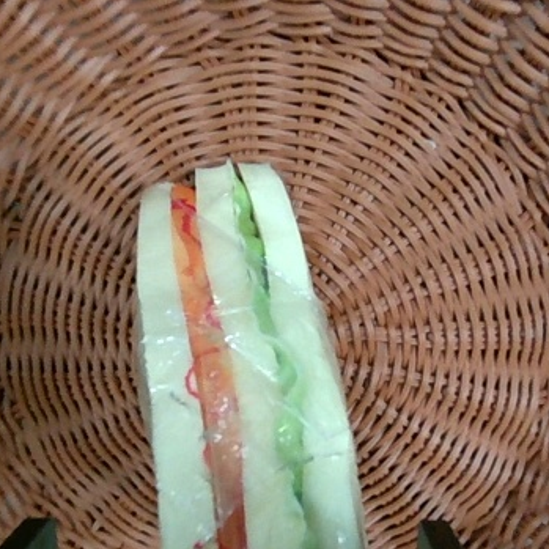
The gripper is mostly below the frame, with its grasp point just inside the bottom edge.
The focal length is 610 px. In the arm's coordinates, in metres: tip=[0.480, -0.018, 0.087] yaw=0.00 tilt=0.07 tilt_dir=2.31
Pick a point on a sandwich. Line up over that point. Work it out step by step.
Sandwich: at (244, 467)
Going straight down, the gripper lands at: (242, 529)
Gap right in the picture ≈ 0.003 m
Gap up in the picture ≈ 0.023 m
Picture right, in the arm's axes = (cos(yaw), sin(yaw)) = (cos(0.00), sin(0.00)) = (1.000, 0.000)
Picture up, in the arm's axes = (-sin(yaw), cos(yaw)) = (0.000, 1.000)
Move = gap right × picture right + gap up × picture up = 0.003 × (1.000, 0.000) + 0.023 × (0.000, 1.000) = (0.003, 0.023) m
Goal = tip + move = (0.480, -0.018) + (0.003, 0.023) = (0.483, 0.005) m
Length of the move = √(0.003² + 0.023²) = 0.023 m
Already lined up (within 0.02 m)? 0.023 ≥ 0.02, so no
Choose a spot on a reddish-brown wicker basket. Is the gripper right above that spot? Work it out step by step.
Reddish-brown wicker basket: at (535, 263)
Going straight down, the gripper lands at: (242, 529)
Gap right in the picture ≈ 0.100 m
Gap up in the picture ≈ 0.070 m
Picture right, in the arm's axes = (cos(yaw), sin(yaw)) = (cos(0.00), sin(0.00)) = (1.000, 0.000)
Picture up, in the arm's axes = (-sin(yaw), cos(yaw)) = (0.000, 1.000)
Move = gap right × picture right + gap up × picture up = 0.100 × (1.000, 0.000) + 0.070 × (0.000, 1.000) = (0.100, 0.070) m
Goal = tip + move = (0.480, -0.018) + (0.100, 0.070) = (0.580, 0.052) m
Length of the move = √(0.100² + 0.070²) = 0.122 m
Lined up (within 0.02 m)? 0.122 ≥ 0.02, so no
